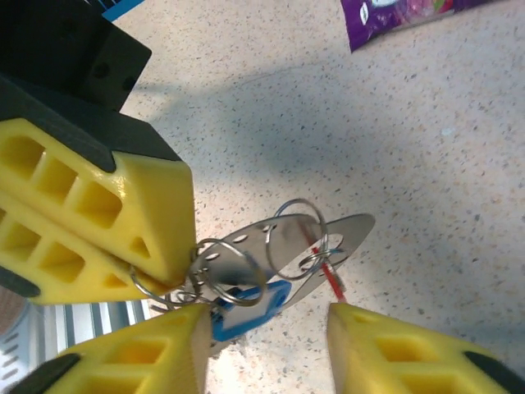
**Which piece, right or left, would the blue-tagged key located at x=234, y=320 land in if the picture were sliced top to bottom at a point between the blue-tagged key located at x=234, y=320 and the purple snack packet located at x=371, y=18?**
left

**Setting something down next to the purple snack packet located at x=371, y=18 but not between the purple snack packet located at x=371, y=18 and the blue-tagged key located at x=234, y=320, which side of the purple snack packet located at x=371, y=18 should it go, left or right?**
right

**Starting at the camera, which would the arm touch after the shorter straight move, the blue-tagged key located at x=234, y=320 or the purple snack packet located at x=371, y=18?**
the blue-tagged key

**Treating the picture as a map oriented with south at the top, which is further south: the blue-tagged key located at x=234, y=320 or the purple snack packet located at x=371, y=18?**
the purple snack packet

